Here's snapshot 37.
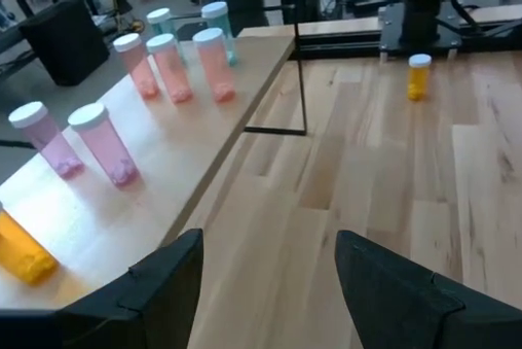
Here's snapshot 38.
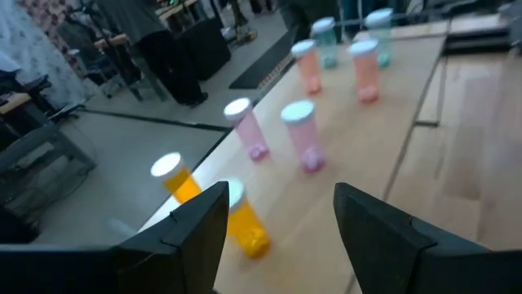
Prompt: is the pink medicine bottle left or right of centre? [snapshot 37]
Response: Left.

